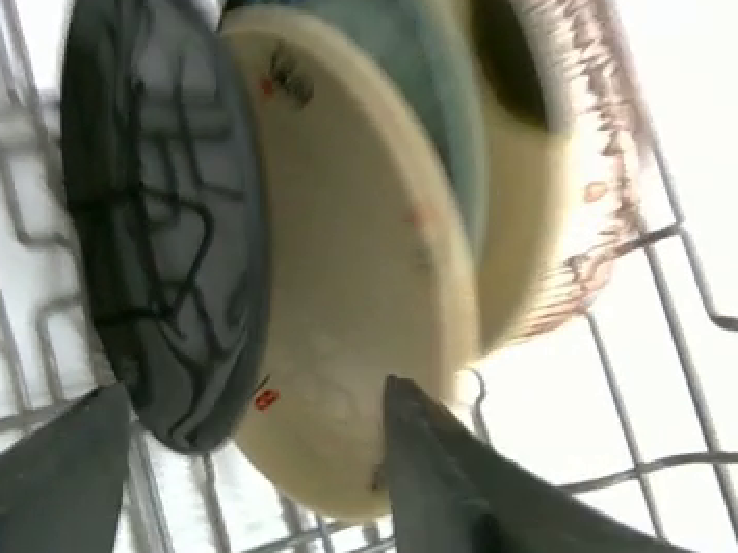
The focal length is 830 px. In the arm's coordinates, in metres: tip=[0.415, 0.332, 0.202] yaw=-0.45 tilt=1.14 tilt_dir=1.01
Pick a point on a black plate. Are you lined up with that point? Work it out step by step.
Black plate: at (194, 383)
Where the gripper would land if lowered straight down: (190, 444)
Error right in the picture ≈ -0.001 m
Error up in the picture ≈ 0.016 m
Picture right, in the arm's axes = (cos(yaw), sin(yaw)) = (cos(-0.45), sin(-0.45)) = (0.900, -0.435)
Picture up, in the arm's axes = (-sin(yaw), cos(yaw)) = (0.435, 0.900)
Move = error right * picture right + error up * picture up = -0.001 * (0.900, -0.435) + 0.016 * (0.435, 0.900) = (0.006, 0.015) m
Target = tip + move = (0.415, 0.332) + (0.006, 0.015) = (0.421, 0.347) m
Distance to move = sqrt(0.006^2 + 0.015^2) = 0.016 m
Lined up (within 0.02 m)? 0.016 < 0.02, so yes
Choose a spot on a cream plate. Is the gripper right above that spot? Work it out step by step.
Cream plate: at (375, 279)
Where the gripper would land if lowered straight down: (190, 444)
Error right in the picture ≈ 0.042 m
Error up in the picture ≈ 0.039 m
Picture right, in the arm's axes = (cos(yaw), sin(yaw)) = (cos(-0.45), sin(-0.45)) = (0.900, -0.435)
Picture up, in the arm's axes = (-sin(yaw), cos(yaw)) = (0.435, 0.900)
Move = error right * picture right + error up * picture up = 0.042 * (0.900, -0.435) + 0.039 * (0.435, 0.900) = (0.055, 0.017) m
Target = tip + move = (0.415, 0.332) + (0.055, 0.017) = (0.470, 0.349) m
Distance to move = sqrt(0.055^2 + 0.017^2) = 0.058 m
Lined up (within 0.02 m)? 0.058 >= 0.02, so no
